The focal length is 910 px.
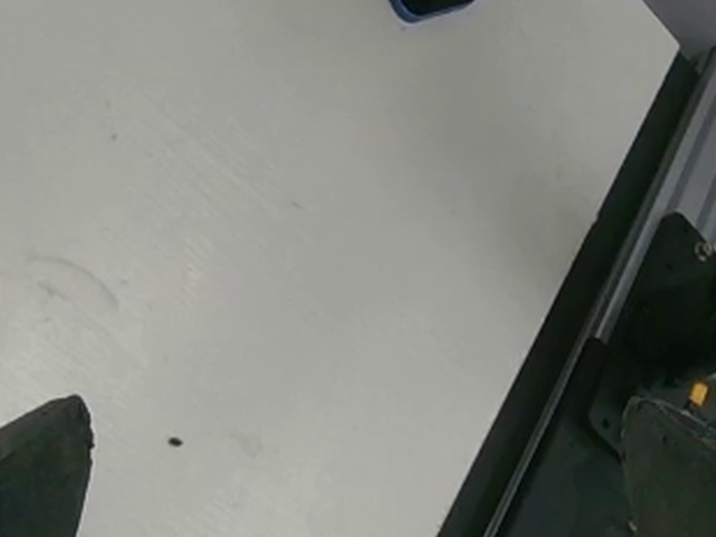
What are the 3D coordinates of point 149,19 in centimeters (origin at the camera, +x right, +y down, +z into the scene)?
(-10.7, -12.7, 47.3)

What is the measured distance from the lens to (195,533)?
0.406m

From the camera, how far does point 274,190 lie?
19.03 inches

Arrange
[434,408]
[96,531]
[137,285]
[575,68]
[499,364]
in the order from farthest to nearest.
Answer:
[575,68], [499,364], [434,408], [137,285], [96,531]

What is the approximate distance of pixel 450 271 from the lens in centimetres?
53.3

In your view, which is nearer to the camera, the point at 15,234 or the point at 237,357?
the point at 15,234

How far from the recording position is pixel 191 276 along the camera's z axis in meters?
0.442

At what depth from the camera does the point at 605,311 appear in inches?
23.34

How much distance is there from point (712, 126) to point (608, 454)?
315 mm

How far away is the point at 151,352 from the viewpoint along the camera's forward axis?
0.420m

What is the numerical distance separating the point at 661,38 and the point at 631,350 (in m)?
0.280

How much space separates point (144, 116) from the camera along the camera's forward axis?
45.5cm

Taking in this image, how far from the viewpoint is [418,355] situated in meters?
0.503

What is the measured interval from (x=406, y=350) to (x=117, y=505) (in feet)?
0.591

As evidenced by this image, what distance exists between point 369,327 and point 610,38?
337 mm

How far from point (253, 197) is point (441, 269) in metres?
0.122

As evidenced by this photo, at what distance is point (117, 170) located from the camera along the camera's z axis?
17.25 inches

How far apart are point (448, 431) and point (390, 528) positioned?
66 mm

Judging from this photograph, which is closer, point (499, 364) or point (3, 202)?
point (3, 202)

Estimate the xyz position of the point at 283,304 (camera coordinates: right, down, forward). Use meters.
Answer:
(-0.038, 0.019, 0.467)

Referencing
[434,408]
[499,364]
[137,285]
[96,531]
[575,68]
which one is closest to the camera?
[96,531]

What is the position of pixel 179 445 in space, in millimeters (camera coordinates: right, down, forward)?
(-82, 81, 414)

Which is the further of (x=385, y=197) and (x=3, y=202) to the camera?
(x=385, y=197)
